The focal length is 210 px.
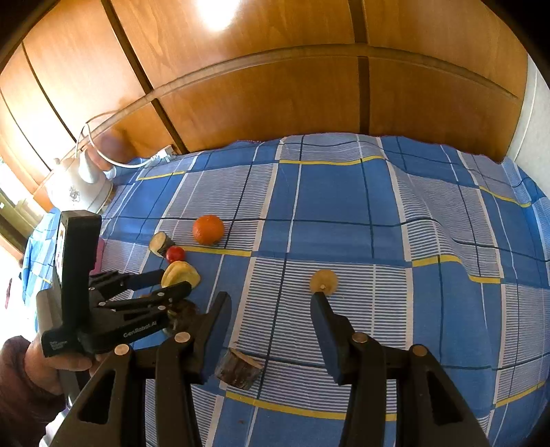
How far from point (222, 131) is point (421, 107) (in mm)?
374

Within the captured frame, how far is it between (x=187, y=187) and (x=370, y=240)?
11.51 inches

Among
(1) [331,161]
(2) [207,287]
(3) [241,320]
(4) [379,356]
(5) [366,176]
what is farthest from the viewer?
(1) [331,161]

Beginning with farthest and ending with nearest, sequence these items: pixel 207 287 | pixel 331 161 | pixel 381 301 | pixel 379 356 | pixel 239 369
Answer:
pixel 331 161 → pixel 207 287 → pixel 381 301 → pixel 239 369 → pixel 379 356

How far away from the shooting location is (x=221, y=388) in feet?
0.536

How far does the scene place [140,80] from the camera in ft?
0.860

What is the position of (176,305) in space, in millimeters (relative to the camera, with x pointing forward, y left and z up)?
(198, 99, -69)

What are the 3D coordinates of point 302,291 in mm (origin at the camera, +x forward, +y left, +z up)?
(203, -31, -50)

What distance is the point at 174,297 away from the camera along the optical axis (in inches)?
7.73

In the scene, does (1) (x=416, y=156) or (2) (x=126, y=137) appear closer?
(1) (x=416, y=156)

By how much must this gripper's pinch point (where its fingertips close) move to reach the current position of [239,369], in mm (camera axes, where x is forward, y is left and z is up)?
(16, 27, -66)

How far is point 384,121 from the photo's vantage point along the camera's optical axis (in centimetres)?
28.6

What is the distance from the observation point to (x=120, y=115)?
1.080 ft

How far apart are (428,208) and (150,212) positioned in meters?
0.412

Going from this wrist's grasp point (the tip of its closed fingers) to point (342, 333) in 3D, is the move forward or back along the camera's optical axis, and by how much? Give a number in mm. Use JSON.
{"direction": "back", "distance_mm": 50}

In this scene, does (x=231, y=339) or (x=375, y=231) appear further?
(x=375, y=231)

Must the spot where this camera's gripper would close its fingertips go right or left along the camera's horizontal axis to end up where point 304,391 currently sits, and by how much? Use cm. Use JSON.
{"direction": "right", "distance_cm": 2.9}

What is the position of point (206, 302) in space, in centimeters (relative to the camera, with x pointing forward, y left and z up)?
(21.8, 7.1, -6.8)

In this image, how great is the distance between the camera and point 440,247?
16.1 cm

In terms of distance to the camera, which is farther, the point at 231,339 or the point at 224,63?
the point at 224,63

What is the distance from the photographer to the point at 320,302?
0.103 m

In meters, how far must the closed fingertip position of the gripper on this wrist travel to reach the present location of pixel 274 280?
0.086

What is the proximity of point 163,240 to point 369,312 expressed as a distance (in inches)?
10.01

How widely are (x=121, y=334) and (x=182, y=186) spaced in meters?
0.278

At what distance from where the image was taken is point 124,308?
146 millimetres

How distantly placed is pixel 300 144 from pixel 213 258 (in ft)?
0.734

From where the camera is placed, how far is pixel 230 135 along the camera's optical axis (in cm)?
37.7
